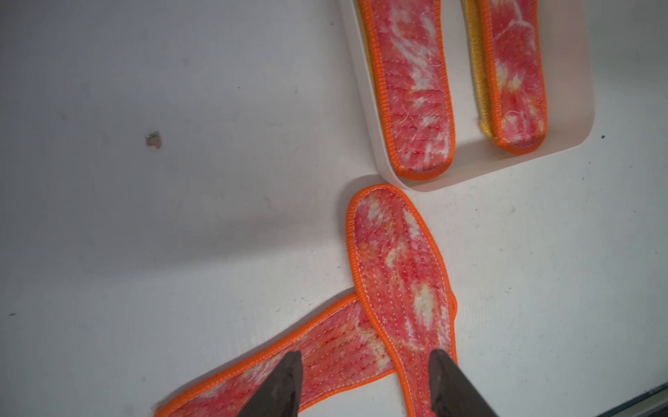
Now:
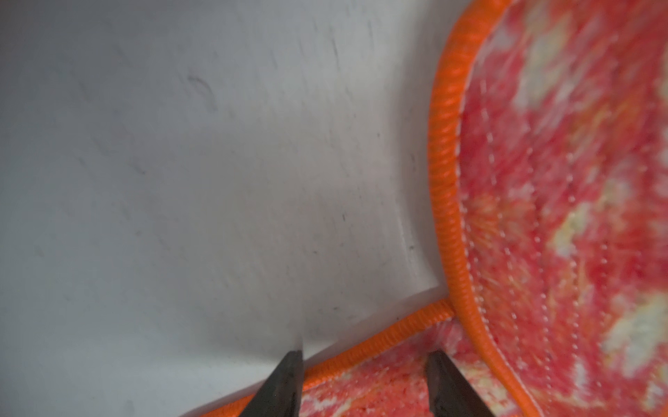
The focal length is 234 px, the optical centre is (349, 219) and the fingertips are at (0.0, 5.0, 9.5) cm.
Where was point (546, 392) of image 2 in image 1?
[398, 340]
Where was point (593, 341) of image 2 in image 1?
[409, 308]
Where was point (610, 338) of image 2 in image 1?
[415, 307]
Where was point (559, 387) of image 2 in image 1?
[403, 336]
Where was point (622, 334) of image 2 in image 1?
[419, 304]
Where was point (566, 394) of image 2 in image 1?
[406, 341]
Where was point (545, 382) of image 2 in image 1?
[396, 333]
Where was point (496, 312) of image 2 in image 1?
[371, 291]
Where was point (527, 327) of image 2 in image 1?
[384, 299]
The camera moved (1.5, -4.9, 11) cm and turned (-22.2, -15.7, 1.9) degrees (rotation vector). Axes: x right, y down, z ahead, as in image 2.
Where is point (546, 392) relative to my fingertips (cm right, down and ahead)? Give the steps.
Match in image 1: (398, 340)
Lens distortion: small
Corrected for the turn = (398, 340) rotated by (22.2, 15.7, -1.9) degrees = (464, 243)
Disparity in y = 243 - 392 = -149 px
Pixels from centre = 243 - 219 = 24 px
Depth = (focal length * move down - pixels from centre * move ahead) / disparity = (234 * (-4.9) - 24 * 11) / (-149) = (-1146.6 - 264) / (-149) = -1410.6 / (-149) = 9.5 cm
Right of the camera: about 8.0 cm
Down from the camera: about 6.6 cm
From the fingertips = (right, down, depth) - fingertips = (8.0, 6.6, 9.5) - (0.0, 5.0, 9.5) = (8.0, 1.6, 0.0) cm
Is that point where the fingertips would close? no
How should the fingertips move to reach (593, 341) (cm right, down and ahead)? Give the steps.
Match in image 1: (409, 308)
Lens distortion: small
Corrected for the turn = (409, 308) rotated by (22.2, 15.7, -1.9) degrees = (480, 214)
Disparity in y = 214 - 341 = -127 px
Pixels from centre = 214 - 219 = -5 px
Depth = (focal length * move down - pixels from centre * move ahead) / disparity = (234 * (-4.9) - (-5) * 11) / (-127) = (-1146.6 - (-55)) / (-127) = -1091.6 / (-127) = 8.6 cm
Right of the camera: about 9.0 cm
Down from the camera: about 4.2 cm
From the fingertips = (right, down, depth) - fingertips = (9.0, 4.2, 8.6) - (0.0, 5.0, 9.5) = (9.0, -0.8, -0.9) cm
Is that point where the fingertips would close? no
